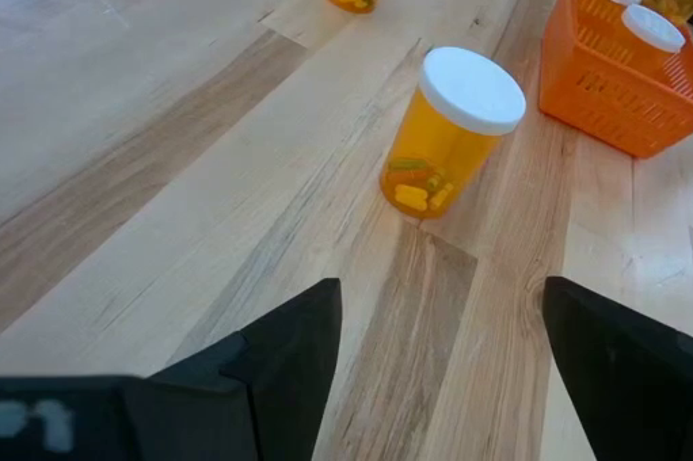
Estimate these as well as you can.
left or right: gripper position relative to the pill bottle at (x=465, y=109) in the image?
left
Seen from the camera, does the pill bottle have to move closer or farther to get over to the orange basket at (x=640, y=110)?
farther
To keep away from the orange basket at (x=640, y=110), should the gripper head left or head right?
left
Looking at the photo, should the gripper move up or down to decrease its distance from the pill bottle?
up
